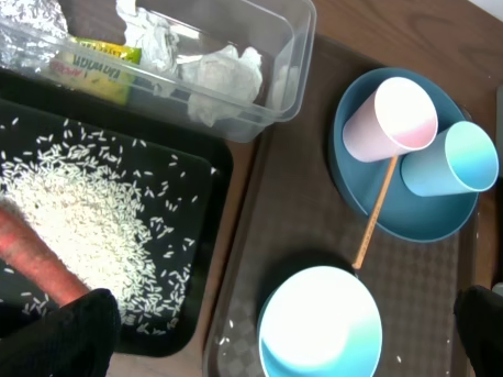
- Quick one: in the image, is the brown tray at (300, 228) right of the pink cup at (390, 128) or left of it?
- Left
- In the frame, which way do you look from the pink cup at (390, 128) to find the brown tray at (300, 228): down or up?
- Down
